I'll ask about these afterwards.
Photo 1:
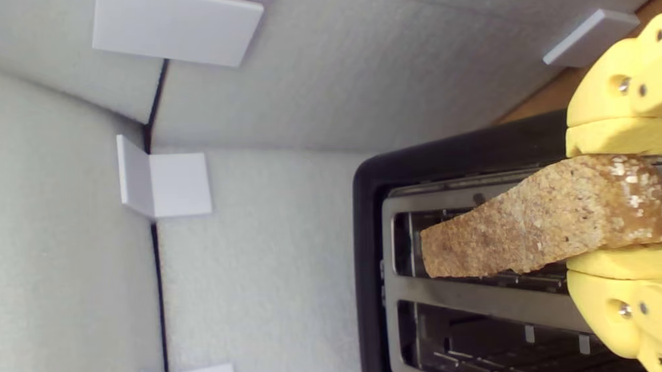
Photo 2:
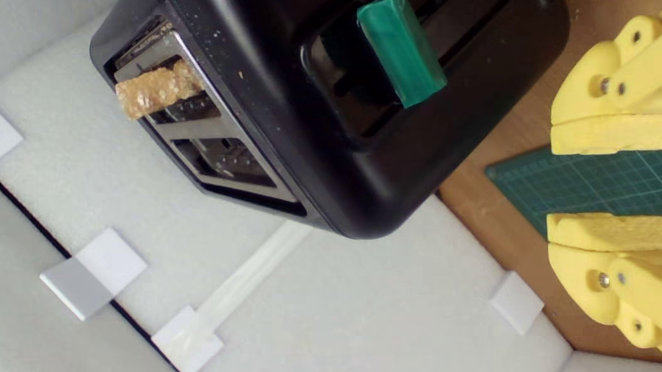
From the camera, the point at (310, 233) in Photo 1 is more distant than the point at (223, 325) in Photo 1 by 9.0 cm.
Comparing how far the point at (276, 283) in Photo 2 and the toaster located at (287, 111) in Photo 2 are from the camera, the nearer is the toaster located at (287, 111) in Photo 2.
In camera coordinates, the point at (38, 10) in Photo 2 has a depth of 53.2 cm.
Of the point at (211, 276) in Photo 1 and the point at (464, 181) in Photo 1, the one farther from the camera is the point at (211, 276) in Photo 1.
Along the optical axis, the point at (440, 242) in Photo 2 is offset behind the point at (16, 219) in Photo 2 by 20.0 cm.
